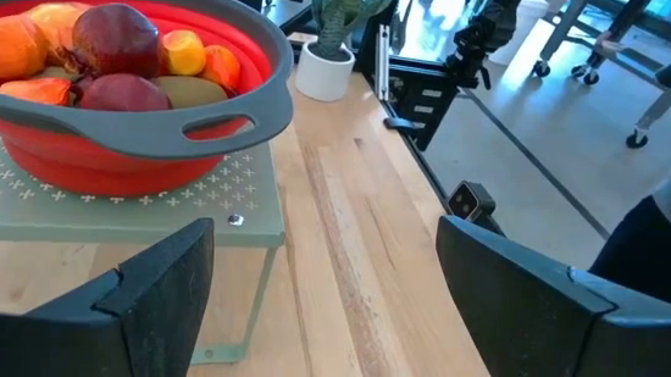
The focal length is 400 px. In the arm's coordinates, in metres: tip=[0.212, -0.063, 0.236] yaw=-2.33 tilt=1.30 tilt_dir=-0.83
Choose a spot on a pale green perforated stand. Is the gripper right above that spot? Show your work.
Pale green perforated stand: pixel (139, 204)
Where the gripper would land: below the image
Offset right in the image ≈ -0.078 m
Offset up in the image ≈ 0.095 m
Image right, in the arm's axes = (cos(yaw), sin(yaw)) = (cos(-2.33), sin(-2.33)) = (-0.688, -0.725)
Image up, in the arm's axes = (-sin(yaw), cos(yaw)) = (0.725, -0.688)
Move = offset right · image right + offset up · image up = -0.078 · (-0.688, -0.725) + 0.095 · (0.725, -0.688) = (0.123, -0.009) m
Target = tip + move = (0.212, -0.063) + (0.123, -0.009) = (0.335, -0.072) m
Distance to move = √(0.123² + (-0.009)²) = 0.123 m
Lined up (within 0.02 m)? 0.123 ≥ 0.02, so no
